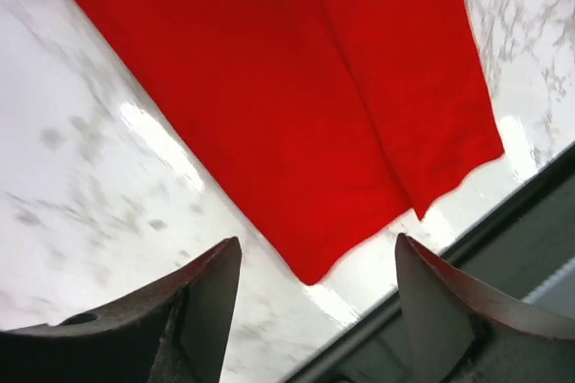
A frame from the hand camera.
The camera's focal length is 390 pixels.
forward gap from the gripper tips along the approach axis to the red fabric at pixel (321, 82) (m) = 0.17
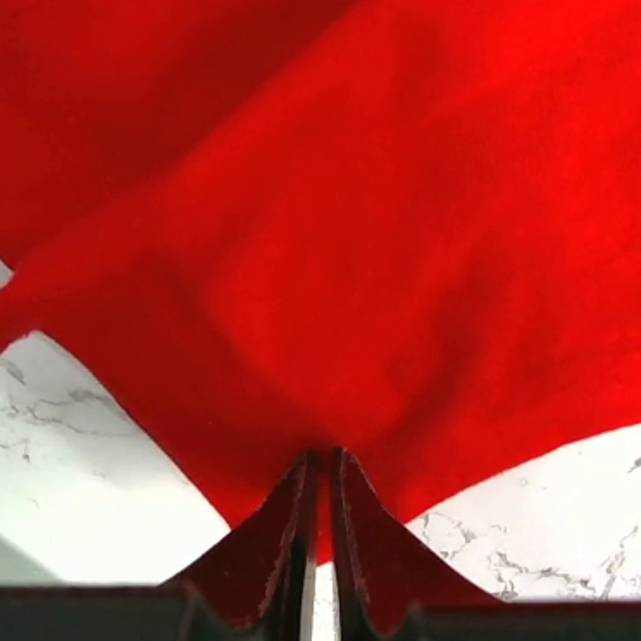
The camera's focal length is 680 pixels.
forward gap from the gripper tips along the approach axis to the red fabric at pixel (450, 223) (m) = 0.02
